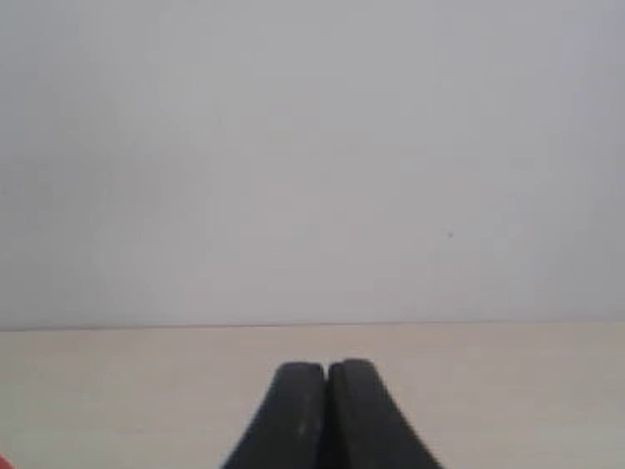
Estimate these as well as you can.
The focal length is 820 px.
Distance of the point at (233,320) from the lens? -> approx. 0.722 m
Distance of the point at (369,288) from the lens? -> approx. 0.708 m
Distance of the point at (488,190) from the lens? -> approx. 0.672 m
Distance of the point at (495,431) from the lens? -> approx. 0.565 m
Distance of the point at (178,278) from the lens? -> approx. 0.708 m
